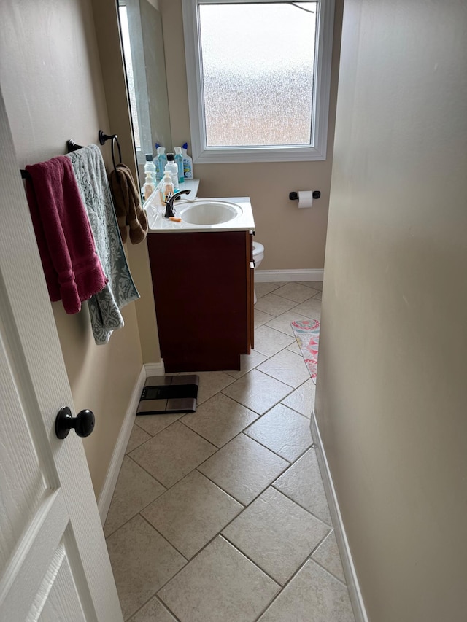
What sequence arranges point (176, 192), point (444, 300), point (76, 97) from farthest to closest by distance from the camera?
point (176, 192)
point (76, 97)
point (444, 300)

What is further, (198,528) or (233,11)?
(233,11)

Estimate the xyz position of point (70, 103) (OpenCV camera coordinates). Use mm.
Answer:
(-567, -720, 1566)

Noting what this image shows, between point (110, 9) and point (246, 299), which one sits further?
point (246, 299)

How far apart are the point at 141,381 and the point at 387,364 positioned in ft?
5.69

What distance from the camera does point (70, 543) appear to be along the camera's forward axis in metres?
0.92

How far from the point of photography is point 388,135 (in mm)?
1074

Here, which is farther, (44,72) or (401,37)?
(44,72)

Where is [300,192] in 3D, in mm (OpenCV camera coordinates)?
(518, -922, 3496)

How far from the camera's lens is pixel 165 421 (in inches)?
92.2

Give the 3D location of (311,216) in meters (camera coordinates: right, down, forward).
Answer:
(0.64, -0.77, 3.65)

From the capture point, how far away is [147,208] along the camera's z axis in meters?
2.39

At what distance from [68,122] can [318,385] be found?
1.48 metres

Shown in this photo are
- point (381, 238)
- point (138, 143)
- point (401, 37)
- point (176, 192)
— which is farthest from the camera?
point (176, 192)

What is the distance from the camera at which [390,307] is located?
1.10 metres

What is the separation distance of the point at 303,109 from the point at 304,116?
0.15ft

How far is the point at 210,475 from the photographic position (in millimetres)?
2002

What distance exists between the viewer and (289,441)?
218 cm

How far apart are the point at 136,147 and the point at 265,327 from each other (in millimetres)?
1521

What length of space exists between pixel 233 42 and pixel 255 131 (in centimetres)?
60

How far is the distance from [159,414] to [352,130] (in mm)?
1675

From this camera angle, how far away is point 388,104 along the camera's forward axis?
42.2 inches

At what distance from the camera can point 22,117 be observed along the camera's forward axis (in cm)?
123
